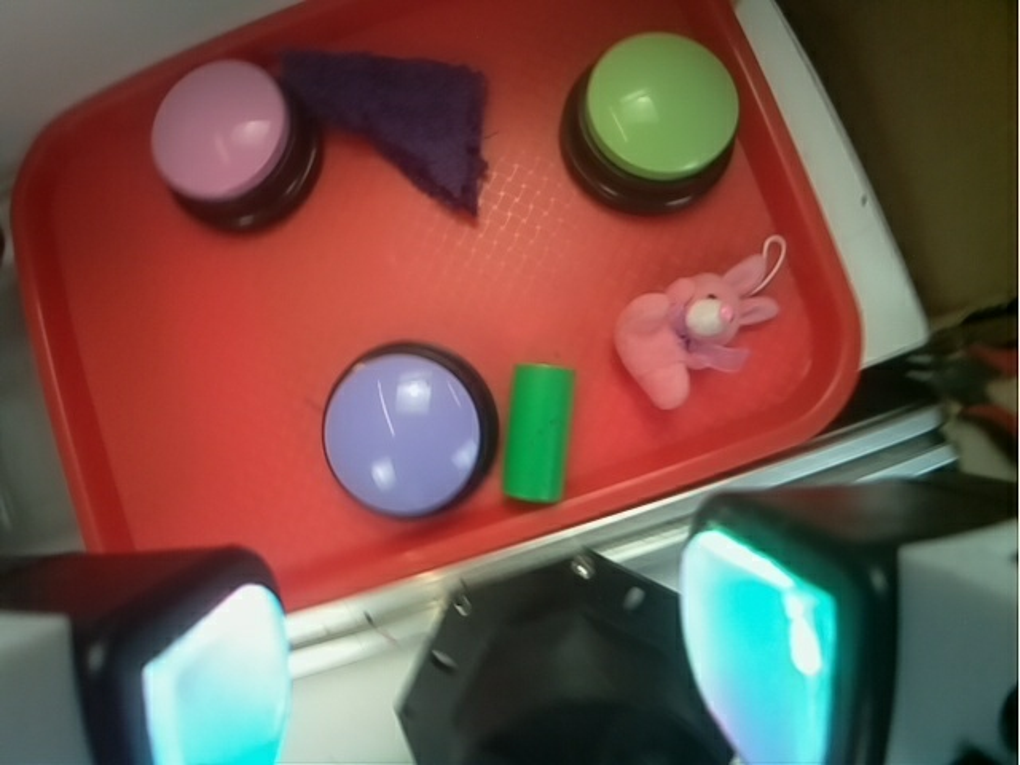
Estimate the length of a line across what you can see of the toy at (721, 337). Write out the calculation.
Real size ≈ 4.7 cm
Edge pixels: (691, 277), (738, 370)
Size in the image = √((738 - 691)² + (370 - 277)²) = 104 px
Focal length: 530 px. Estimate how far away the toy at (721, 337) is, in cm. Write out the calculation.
Distance = focal length · real size / size in the image = 530 · 4.7 / 104 = 24.0 cm
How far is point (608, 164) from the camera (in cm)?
24.7
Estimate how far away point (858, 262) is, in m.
0.27
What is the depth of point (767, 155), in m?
0.26
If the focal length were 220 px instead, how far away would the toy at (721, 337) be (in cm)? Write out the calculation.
Distance = focal length · real size / size in the image = 220 · 4.7 / 104 = 9.9 cm
